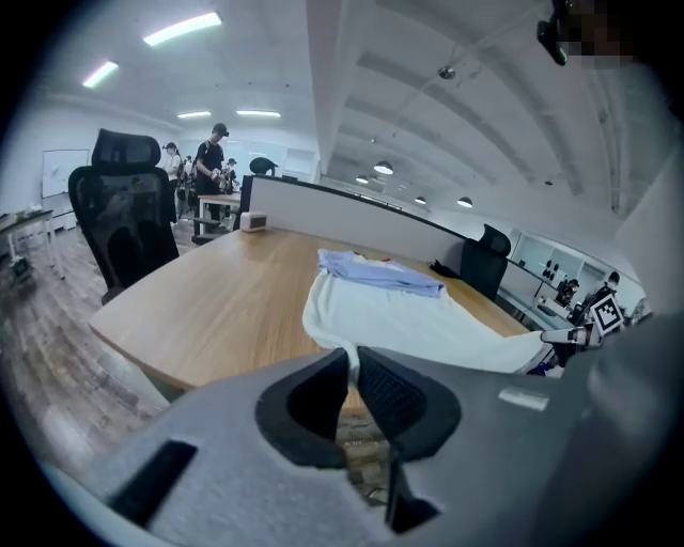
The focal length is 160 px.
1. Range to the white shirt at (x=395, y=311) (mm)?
347 mm.
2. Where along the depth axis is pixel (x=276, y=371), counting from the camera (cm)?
7.2 cm.
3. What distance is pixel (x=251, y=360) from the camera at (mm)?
164 mm.
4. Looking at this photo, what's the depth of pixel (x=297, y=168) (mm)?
4470 mm.
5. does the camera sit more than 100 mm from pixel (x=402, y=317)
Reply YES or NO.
YES.
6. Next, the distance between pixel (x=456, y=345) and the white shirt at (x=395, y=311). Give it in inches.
5.7 in.
